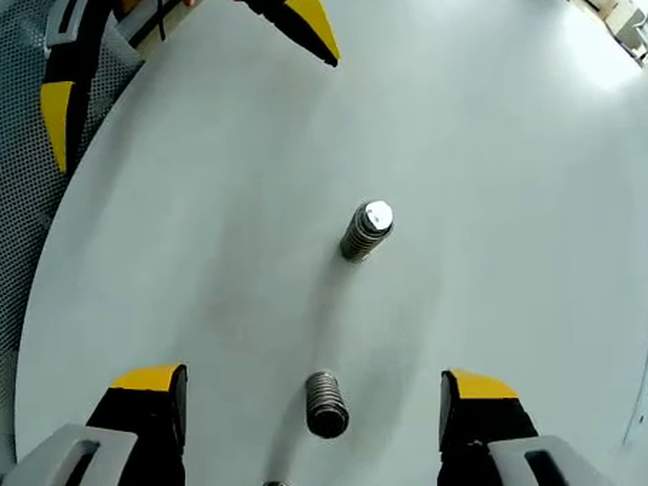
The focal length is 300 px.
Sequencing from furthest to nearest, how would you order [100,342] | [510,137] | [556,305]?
[510,137], [556,305], [100,342]

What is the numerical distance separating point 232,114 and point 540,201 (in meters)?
0.235

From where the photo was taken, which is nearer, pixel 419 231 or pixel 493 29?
pixel 419 231

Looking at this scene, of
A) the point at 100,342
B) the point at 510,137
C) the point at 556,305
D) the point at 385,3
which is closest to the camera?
the point at 100,342

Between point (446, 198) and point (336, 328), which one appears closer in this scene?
point (336, 328)

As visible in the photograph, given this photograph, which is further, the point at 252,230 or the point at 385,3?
the point at 385,3

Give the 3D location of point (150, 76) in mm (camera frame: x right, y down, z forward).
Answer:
(-141, -136, 190)

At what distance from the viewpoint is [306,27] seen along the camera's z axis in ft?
0.429

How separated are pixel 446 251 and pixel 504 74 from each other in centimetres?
19.4

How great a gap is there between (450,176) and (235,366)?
0.579ft

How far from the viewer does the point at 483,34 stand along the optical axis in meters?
0.229

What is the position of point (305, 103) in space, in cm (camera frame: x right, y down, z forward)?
(-1.2, -9.5, 19.0)

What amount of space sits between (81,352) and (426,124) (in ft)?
0.931

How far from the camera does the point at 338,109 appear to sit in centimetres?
19.0

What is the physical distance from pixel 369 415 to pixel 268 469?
68mm

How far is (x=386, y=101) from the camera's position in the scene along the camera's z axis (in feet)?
0.639

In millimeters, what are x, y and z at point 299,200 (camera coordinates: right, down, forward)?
(-14, -25, 174)

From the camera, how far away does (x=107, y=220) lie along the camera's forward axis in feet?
0.535

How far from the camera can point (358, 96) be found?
19.4 centimetres

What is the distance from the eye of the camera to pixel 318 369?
15.4cm

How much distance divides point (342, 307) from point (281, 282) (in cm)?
3.6

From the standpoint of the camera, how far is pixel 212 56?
19.7 centimetres

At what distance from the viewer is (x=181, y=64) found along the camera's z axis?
0.194m
